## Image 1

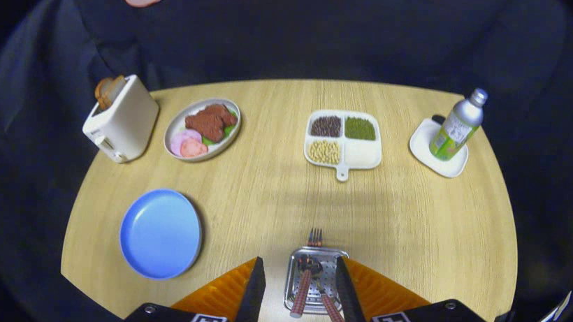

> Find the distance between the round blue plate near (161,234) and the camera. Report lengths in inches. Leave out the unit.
14.8
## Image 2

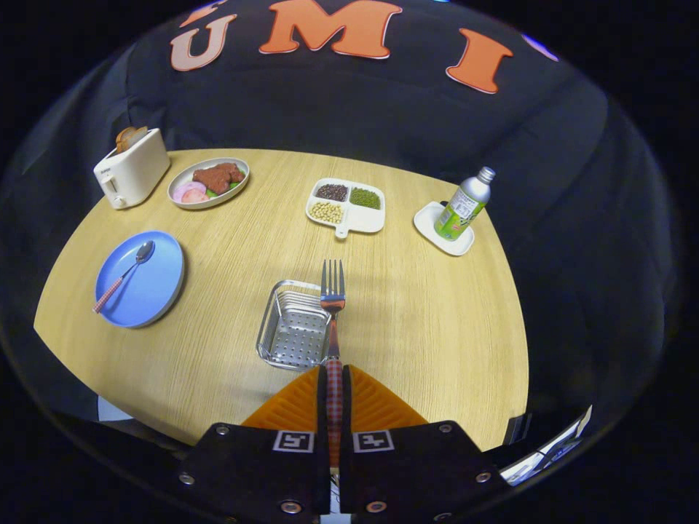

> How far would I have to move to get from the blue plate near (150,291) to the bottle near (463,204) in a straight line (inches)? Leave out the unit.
21.7
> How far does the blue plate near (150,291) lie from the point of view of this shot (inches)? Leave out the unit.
11.3
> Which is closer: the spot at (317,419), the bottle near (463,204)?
spot at (317,419)
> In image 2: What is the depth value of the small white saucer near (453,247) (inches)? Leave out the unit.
17.4
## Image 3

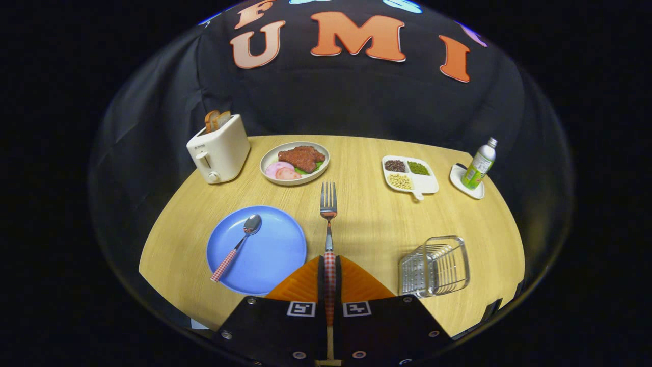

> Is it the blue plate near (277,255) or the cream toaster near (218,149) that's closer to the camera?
blue plate
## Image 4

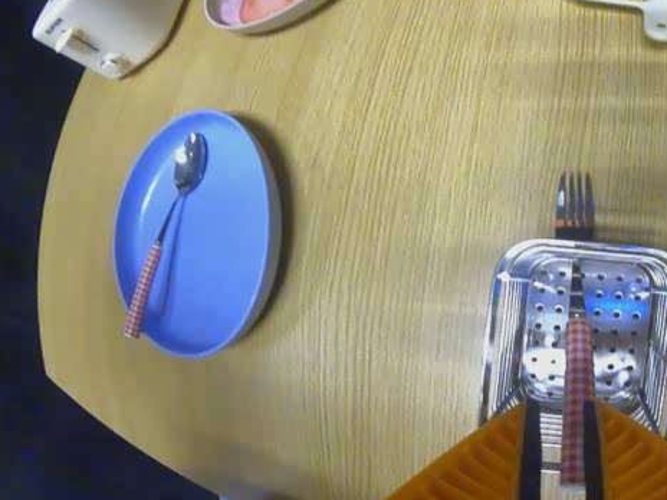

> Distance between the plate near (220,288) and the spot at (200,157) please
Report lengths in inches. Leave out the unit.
4.7
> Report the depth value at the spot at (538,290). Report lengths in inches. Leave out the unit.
8.9
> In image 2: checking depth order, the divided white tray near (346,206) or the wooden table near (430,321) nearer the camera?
wooden table
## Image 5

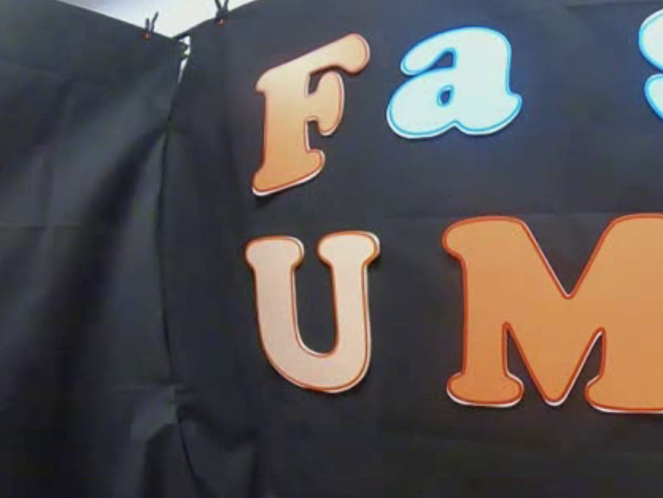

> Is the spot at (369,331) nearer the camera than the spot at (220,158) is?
Yes.
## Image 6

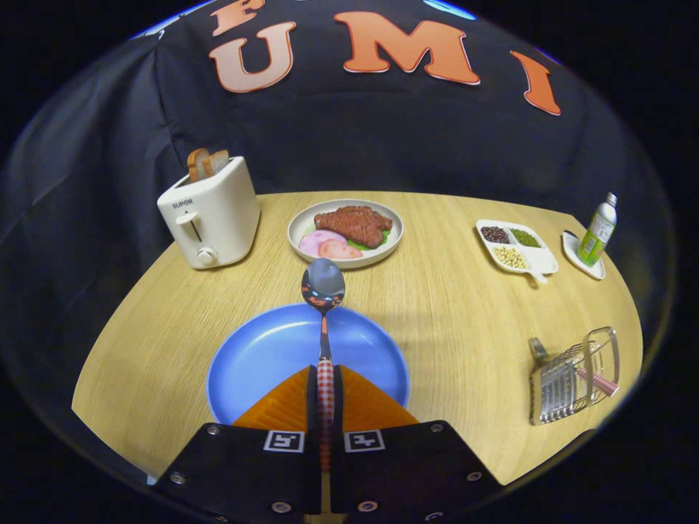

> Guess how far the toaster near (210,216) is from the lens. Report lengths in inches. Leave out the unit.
11.7
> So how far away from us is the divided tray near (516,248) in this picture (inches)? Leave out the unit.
13.8
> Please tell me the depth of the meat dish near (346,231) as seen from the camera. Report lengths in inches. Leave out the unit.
15.8
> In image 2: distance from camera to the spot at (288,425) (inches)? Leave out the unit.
2.8
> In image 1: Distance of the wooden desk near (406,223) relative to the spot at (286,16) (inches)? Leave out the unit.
24.6
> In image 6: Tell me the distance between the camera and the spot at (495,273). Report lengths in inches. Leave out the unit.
12.9
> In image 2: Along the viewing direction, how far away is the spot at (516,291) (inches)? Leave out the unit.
16.4
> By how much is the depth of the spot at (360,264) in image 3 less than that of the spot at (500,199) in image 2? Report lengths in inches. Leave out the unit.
15.8
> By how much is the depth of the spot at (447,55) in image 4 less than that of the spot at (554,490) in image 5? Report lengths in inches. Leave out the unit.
13.1
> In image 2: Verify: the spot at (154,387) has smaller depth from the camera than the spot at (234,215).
Yes.
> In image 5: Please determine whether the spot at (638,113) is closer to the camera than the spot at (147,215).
Yes.
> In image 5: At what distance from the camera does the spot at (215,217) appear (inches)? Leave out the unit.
43.4
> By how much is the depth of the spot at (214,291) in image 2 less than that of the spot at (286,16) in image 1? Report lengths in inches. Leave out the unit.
7.0
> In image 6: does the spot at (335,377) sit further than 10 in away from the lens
No.
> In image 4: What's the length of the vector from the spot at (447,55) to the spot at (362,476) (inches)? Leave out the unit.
13.1
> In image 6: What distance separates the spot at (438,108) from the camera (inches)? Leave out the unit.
17.7
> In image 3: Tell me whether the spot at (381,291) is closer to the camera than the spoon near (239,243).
Yes.
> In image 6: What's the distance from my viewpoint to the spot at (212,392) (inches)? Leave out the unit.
6.8
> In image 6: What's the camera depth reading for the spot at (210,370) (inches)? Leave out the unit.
7.4
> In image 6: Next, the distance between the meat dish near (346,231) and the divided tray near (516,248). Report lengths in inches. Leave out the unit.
12.3
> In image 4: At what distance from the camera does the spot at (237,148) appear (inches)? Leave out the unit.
14.1
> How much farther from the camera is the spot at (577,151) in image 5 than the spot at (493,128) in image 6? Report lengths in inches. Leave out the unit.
8.5
